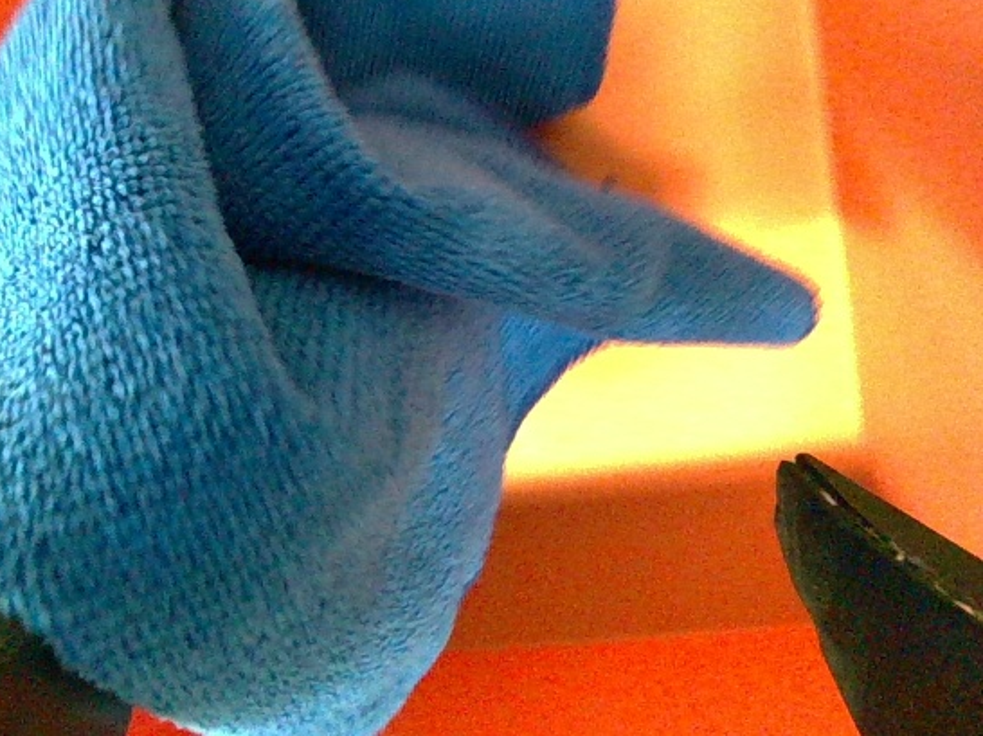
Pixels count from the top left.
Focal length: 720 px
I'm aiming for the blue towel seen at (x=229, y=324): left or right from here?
left

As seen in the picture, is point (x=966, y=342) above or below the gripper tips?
above

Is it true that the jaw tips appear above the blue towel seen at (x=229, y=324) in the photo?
no

